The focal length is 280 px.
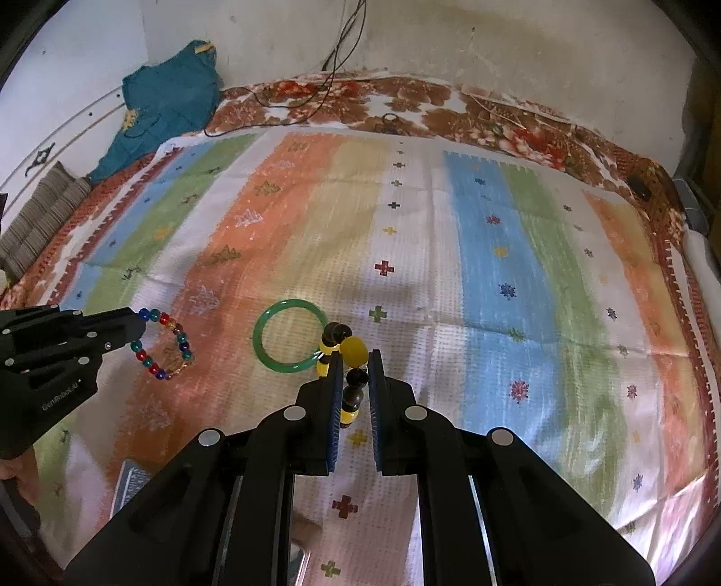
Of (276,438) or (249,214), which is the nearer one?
(276,438)

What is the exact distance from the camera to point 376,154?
446 millimetres

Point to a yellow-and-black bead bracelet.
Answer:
[349, 379]

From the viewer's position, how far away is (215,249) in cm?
31.3

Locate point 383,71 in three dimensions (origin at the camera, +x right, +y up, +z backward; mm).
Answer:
(69, 661, -624)

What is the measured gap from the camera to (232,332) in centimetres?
25.1

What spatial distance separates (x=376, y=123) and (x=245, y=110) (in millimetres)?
387

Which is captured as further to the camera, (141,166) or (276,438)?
(141,166)

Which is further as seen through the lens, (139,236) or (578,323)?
(139,236)

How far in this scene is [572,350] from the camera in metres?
0.234

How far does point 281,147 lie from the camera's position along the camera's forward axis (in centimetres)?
46.2

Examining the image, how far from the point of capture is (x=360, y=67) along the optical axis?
0.630m

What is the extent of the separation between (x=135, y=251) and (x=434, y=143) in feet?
1.904

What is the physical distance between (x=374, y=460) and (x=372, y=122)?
0.631 metres

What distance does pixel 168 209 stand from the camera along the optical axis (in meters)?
0.368

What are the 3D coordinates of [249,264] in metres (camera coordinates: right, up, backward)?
(-0.127, 0.035, -0.300)

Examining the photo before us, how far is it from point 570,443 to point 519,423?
0.068 meters

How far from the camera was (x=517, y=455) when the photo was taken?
55 mm
